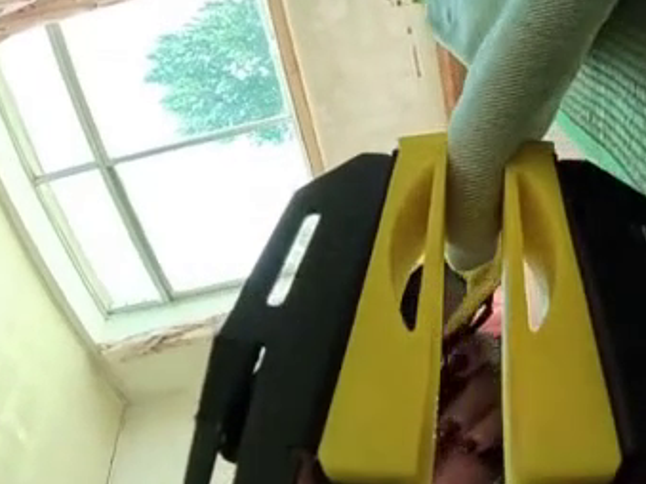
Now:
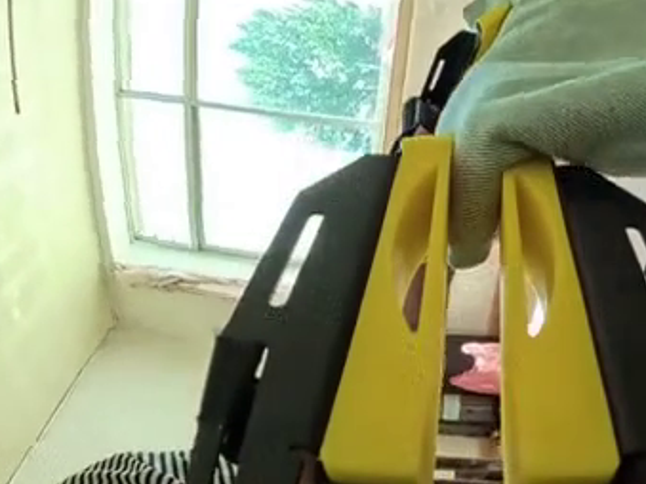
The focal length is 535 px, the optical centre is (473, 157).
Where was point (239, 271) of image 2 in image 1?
[217, 307]
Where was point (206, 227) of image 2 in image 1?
[169, 277]
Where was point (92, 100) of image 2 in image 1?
[10, 199]
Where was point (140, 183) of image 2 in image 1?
[90, 260]
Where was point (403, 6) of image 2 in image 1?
out of view
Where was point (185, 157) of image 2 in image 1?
[121, 218]
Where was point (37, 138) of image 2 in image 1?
out of view
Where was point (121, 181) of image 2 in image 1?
[71, 265]
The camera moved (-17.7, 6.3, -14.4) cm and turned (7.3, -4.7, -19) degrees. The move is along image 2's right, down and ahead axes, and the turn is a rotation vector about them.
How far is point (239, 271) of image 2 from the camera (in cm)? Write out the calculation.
In image 1: (217, 307)
Lens distortion: too large to triangulate
Depth ≈ 379.0 cm
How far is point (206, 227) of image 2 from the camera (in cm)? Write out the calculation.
In image 1: (169, 277)
Lens distortion: too large to triangulate
Depth ≈ 389.7 cm
